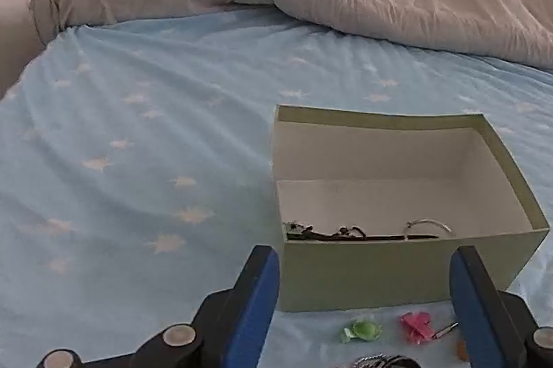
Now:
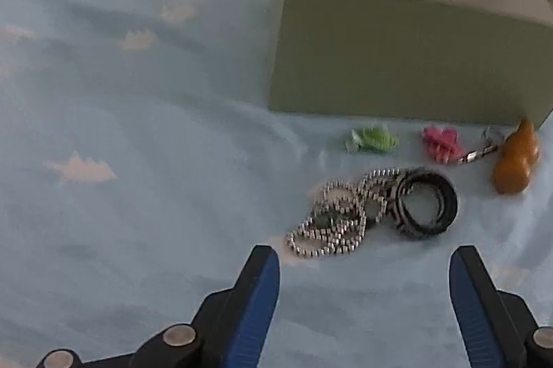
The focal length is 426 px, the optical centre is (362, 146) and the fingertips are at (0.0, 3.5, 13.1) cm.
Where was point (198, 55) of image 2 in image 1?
[220, 259]
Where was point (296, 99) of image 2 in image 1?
[301, 304]
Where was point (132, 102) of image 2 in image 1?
[174, 306]
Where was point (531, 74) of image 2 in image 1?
[495, 259]
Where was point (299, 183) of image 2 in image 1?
out of view
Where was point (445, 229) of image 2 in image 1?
out of view
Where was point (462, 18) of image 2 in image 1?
[426, 248]
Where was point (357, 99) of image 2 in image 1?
[350, 298]
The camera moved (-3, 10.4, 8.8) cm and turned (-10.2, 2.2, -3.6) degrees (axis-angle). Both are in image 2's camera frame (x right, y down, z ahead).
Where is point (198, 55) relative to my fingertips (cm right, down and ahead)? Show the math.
Same point in image 1: (220, 259)
Lens distortion: too large to triangulate
Depth by eye ~ 31.3 cm
Right of the camera ~ -13.0 cm
Down from the camera ~ -7.2 cm
Offset = (right, down, depth) - fingertips = (-13.0, -7.2, 31.3) - (0.0, 3.5, 13.1) = (-13.0, -10.7, 18.2) cm
Between the fingers? no
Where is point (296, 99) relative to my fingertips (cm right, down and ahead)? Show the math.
Same point in image 1: (301, 304)
Lens distortion: too large to triangulate
Depth by eye ~ 28.6 cm
Right of the camera = (x - centre x) * depth / focal length = (296 - 362) * 28.6 / 426 = -4.4 cm
Down from the camera = (y - centre y) * depth / focal length = (99 - 146) * 28.6 / 426 = -3.2 cm
Offset = (right, down, depth) - fingertips = (-4.4, -3.2, 28.6) - (0.0, 3.5, 13.1) = (-4.4, -6.7, 15.5) cm
Between the fingers? no
